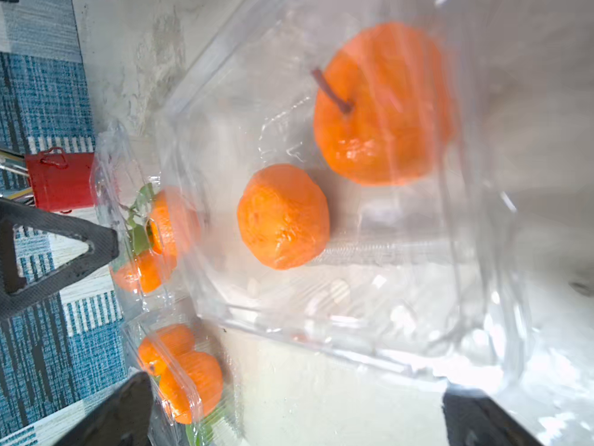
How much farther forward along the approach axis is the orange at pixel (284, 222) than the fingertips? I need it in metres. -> The orange at pixel (284, 222): 0.083 m.
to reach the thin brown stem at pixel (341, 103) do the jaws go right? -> yep
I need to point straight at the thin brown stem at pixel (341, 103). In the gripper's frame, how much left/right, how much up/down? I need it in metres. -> It's 0.017 m right and 0.072 m up in the gripper's frame.
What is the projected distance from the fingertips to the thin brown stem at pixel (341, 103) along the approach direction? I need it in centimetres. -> 7.7 cm from the fingertips.
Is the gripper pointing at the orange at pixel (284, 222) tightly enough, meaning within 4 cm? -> yep
